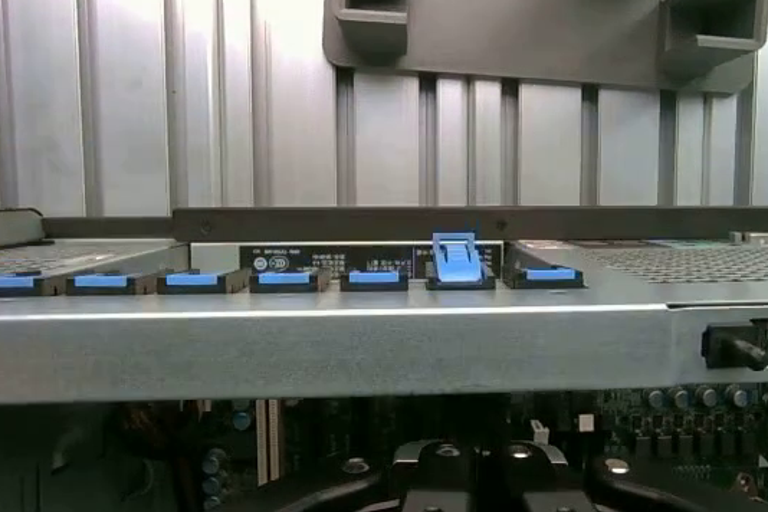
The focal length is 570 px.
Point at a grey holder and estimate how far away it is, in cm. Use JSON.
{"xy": [715, 19], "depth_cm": 25.6}
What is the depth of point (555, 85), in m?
0.274
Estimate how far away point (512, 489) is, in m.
0.094
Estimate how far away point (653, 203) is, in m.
0.280
